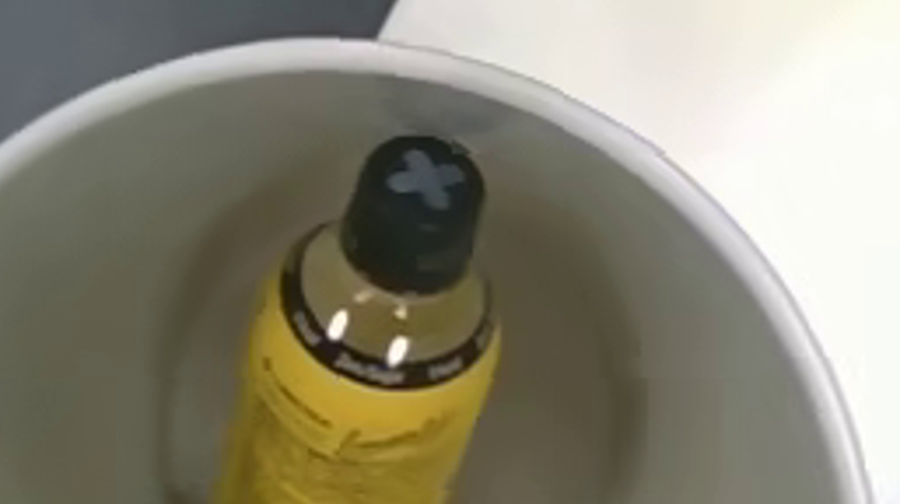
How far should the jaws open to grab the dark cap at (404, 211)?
From the image, the width of the dark cap at (404, 211) is estimated at 3 cm.
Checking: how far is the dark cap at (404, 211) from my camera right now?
The camera's distance to the dark cap at (404, 211) comes out to 31 cm.
